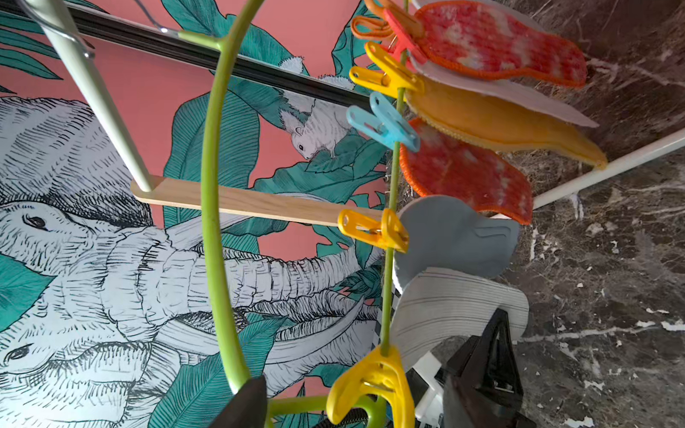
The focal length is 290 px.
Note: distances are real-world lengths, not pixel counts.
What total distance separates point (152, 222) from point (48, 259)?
17.9cm

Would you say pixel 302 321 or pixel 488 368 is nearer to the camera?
pixel 488 368

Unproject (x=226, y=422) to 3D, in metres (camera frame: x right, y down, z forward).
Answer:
(-0.029, 0.049, 0.071)

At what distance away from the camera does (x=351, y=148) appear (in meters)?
0.825

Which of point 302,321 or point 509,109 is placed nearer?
point 509,109

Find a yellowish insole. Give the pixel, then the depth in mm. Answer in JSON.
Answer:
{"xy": [500, 118], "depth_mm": 230}

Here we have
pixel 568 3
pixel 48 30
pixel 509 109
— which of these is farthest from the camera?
pixel 568 3

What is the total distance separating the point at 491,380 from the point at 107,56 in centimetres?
89.1

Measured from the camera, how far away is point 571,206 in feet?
1.071

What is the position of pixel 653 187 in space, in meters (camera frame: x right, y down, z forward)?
(0.294, -0.023, 0.261)

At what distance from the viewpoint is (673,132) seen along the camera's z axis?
0.253 meters

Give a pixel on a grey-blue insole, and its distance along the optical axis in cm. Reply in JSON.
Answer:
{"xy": [451, 233], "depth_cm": 23.9}

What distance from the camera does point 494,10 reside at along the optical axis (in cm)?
26.8

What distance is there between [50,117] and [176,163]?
0.232 meters

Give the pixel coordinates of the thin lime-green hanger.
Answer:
(211, 163)

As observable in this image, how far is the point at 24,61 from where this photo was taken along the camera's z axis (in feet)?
1.984

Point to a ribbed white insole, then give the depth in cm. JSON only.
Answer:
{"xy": [456, 305], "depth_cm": 25.6}

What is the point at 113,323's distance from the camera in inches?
23.03

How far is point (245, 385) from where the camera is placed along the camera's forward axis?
3.32 inches

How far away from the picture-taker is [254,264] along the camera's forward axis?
0.692 metres

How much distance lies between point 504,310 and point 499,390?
0.241 feet

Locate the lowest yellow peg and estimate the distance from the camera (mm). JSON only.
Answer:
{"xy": [371, 389], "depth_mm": 139}
